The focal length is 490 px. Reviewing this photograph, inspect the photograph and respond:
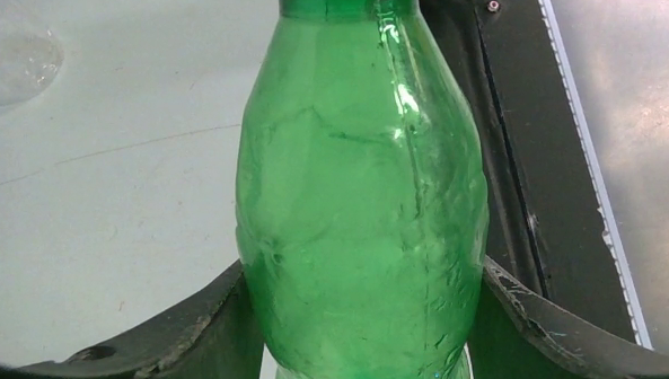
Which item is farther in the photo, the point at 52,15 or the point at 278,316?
the point at 52,15

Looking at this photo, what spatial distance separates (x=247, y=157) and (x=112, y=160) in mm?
330

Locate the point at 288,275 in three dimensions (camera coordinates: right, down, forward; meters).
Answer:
(-0.009, 0.017, 0.098)

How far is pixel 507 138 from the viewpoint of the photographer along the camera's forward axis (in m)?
0.379

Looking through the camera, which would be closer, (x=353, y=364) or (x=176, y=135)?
(x=353, y=364)

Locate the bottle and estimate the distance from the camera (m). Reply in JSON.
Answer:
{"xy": [361, 191], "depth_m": 0.087}

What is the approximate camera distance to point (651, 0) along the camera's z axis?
1.333 ft

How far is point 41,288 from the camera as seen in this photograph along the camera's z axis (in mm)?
369

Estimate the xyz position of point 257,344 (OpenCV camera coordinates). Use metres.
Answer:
(-0.020, 0.040, 0.127)

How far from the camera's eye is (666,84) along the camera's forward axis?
38.6cm

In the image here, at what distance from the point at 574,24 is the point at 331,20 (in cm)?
39.8

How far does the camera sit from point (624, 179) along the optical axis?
1.203ft

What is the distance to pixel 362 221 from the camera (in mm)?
88

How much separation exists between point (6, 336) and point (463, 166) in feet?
1.274

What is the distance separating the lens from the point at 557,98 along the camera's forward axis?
38.3 centimetres

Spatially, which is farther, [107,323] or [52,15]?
[52,15]

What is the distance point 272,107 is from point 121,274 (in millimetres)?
322

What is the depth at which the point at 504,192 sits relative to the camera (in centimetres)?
36.8
